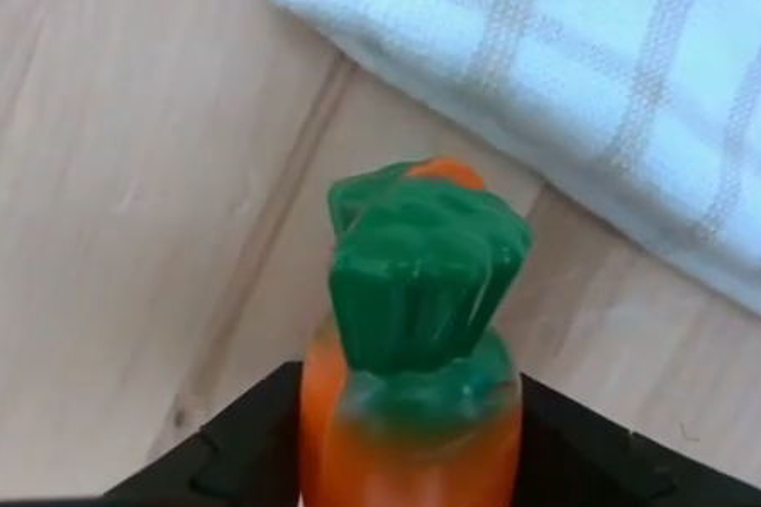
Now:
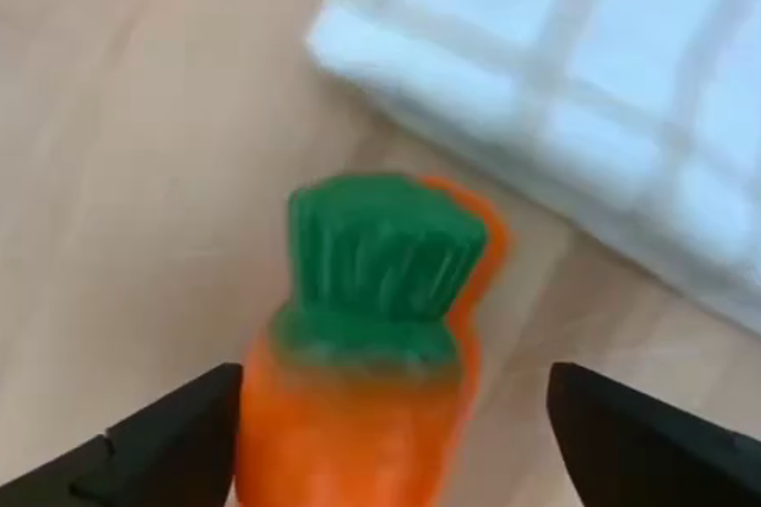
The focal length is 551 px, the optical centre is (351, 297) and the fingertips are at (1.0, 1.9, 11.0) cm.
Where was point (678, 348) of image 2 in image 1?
[645, 307]
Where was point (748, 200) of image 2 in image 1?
[717, 152]
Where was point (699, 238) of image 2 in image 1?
[667, 191]
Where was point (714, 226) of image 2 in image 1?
[683, 179]
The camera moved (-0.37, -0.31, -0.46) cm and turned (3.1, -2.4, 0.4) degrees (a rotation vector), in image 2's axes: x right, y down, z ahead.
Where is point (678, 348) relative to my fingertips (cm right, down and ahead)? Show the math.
Match in image 1: (645, 307)
Lens distortion: small
Corrected for the turn = (645, 307) rotated by (-3.1, 2.4, -0.4) degrees = (676, 335)
Shift in y = 335 − 348 = -13 px
Pixels from centre = 335 − 297 = 38 px
Depth = (focal length × move down − pixels from centre × move ahead) ÷ shift = (551 × (-0.31) − 38 × (-0.46)) ÷ (-13) = (-170.81 − (-17.48)) ÷ (-13) = -153.33 ÷ (-13) = 11.8 cm
Right of the camera = (x − centre x) × depth ÷ focal length = (678 − 351) × 11.8 ÷ 551 = 7.0 cm
Down from the camera = (y − centre y) × depth ÷ focal length = (348 − 297) × 11.8 ÷ 551 = 1.1 cm
Offset = (right, down, depth) − fingertips = (7.0, 1.1, 11.8) − (1.0, 1.9, 11.0) = (6.0, -0.8, 0.8) cm
Is that point where the fingertips would close? no
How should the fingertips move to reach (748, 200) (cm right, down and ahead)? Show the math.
Match in image 1: (717, 152)
Lens distortion: small
Corrected for the turn = (717, 152) rotated by (-3.1, 2.4, -0.4) degrees = (745, 177)
Shift in y = 177 − 200 = -23 px
Pixels from centre = 177 − 297 = -120 px
Depth = (focal length × move down − pixels from centre × move ahead) ÷ shift = (551 × (-0.31) − (-120) × (-0.46)) ÷ (-23) = (-170.81 − 55.2) ÷ (-23) = -226.01 ÷ (-23) = 9.8 cm
Right of the camera = (x − centre x) × depth ÷ focal length = (748 − 351) × 9.8 ÷ 551 = 7.1 cm
Down from the camera = (y − centre y) × depth ÷ focal length = (200 − 297) × 9.8 ÷ 551 = -1.7 cm
Offset = (right, down, depth) − fingertips = (7.1, -1.7, 9.8) − (1.0, 1.9, 11.0) = (6.1, -3.6, -1.2) cm
Is that point where the fingertips would close? no
